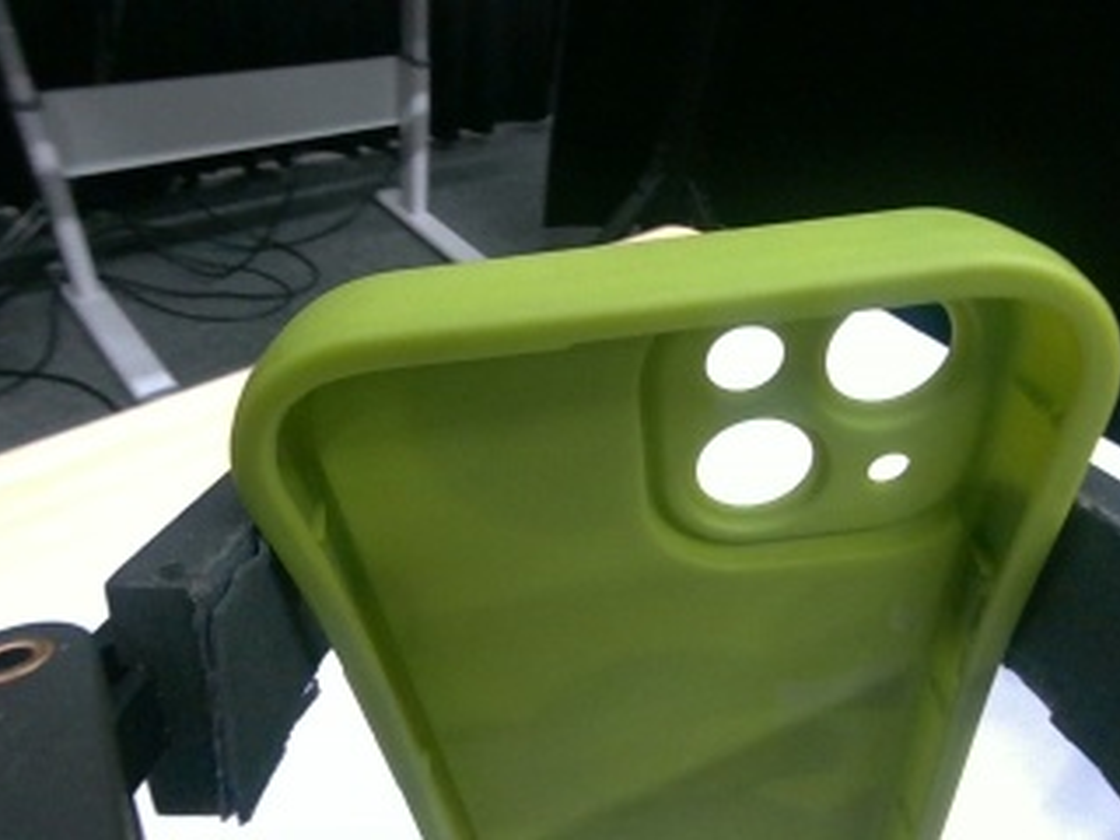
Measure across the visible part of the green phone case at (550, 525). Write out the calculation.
True size ~ 7.3 cm
Edges: (260, 525), (1062, 525)
Apparent size = 1062 - 260 = 802 px
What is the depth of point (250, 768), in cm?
7.1
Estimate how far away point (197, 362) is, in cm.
145.0
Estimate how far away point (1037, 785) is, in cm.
30.3
